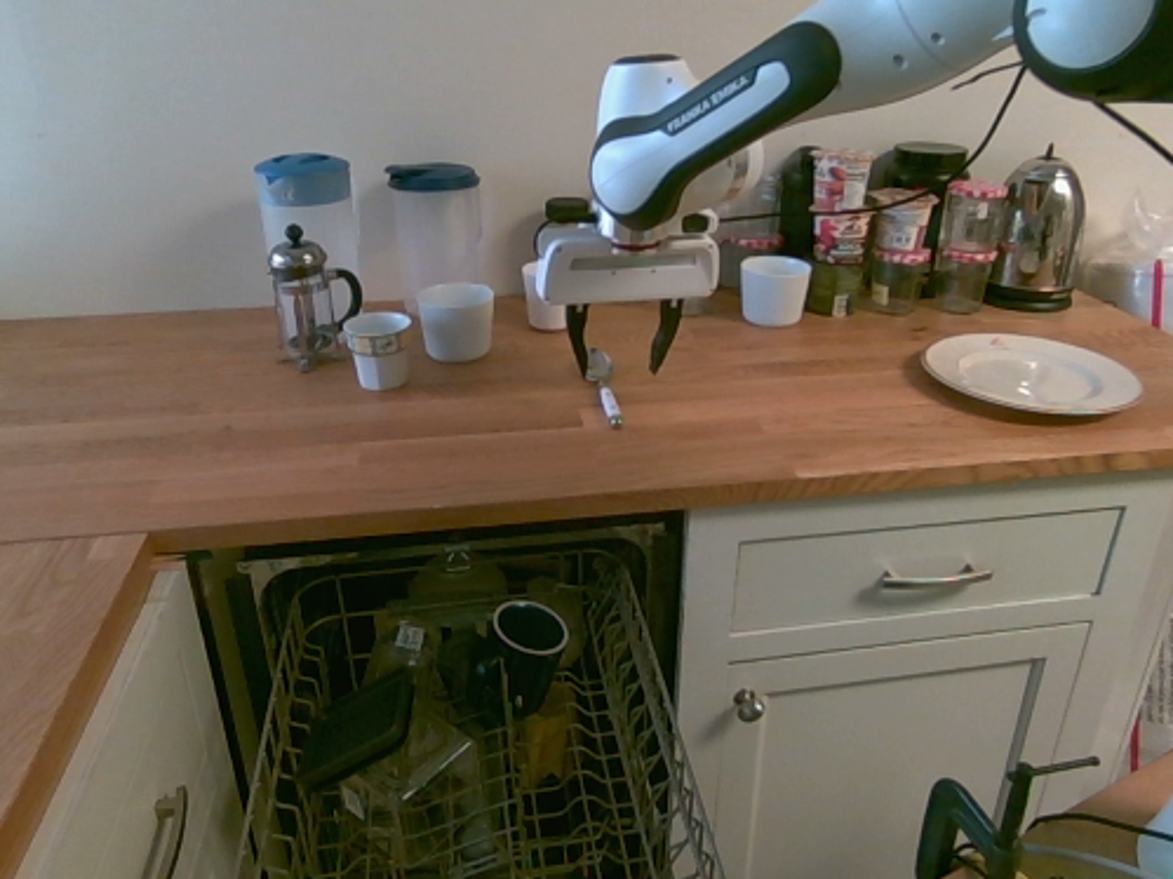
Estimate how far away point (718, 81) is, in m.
0.728
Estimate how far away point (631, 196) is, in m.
0.804
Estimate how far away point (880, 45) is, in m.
0.669
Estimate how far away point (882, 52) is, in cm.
67.1
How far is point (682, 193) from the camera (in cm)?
80.4
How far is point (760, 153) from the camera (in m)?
0.868
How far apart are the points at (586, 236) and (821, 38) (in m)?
0.352
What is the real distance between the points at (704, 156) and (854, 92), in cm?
12.3
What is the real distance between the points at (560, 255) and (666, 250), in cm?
11.5
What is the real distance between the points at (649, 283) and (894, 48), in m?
0.395
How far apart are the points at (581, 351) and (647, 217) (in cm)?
26.0
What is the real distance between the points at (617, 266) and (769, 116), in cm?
31.2
